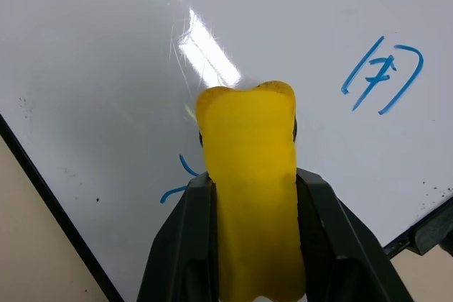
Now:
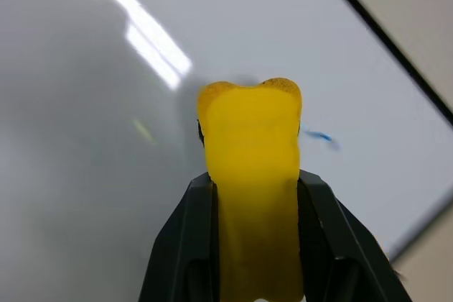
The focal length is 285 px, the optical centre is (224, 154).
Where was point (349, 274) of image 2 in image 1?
on the gripper
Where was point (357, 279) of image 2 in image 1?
on the gripper
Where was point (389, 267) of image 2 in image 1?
on the gripper
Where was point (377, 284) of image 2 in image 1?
on the gripper
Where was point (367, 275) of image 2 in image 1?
on the gripper
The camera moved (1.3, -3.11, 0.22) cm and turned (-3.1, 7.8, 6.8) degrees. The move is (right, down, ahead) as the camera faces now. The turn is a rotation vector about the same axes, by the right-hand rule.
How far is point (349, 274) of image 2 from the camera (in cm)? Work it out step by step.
Match in image 1: it moves with the camera, so can't triangulate
Depth ~ 6.3 cm
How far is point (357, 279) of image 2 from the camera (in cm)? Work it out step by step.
Match in image 1: it moves with the camera, so can't triangulate
Depth ~ 6.2 cm
